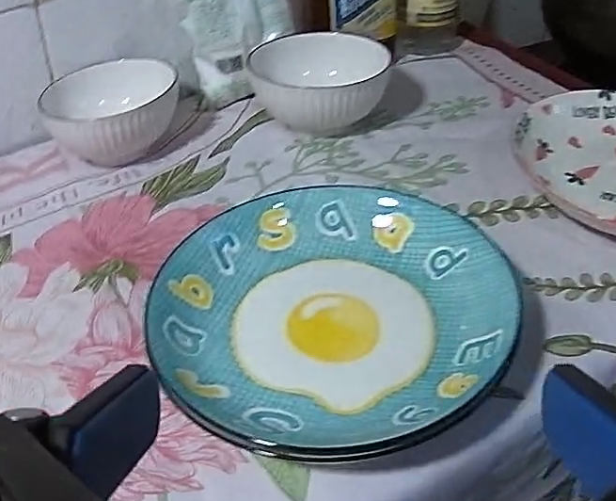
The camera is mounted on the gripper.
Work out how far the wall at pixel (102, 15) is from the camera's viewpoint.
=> about 57.5 cm
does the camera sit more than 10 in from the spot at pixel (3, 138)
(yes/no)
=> yes
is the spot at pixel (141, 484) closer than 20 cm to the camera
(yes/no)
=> no
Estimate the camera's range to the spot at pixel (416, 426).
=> about 30.5 cm
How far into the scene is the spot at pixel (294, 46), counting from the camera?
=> about 60.0 cm
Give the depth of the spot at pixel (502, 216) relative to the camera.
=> about 47.9 cm
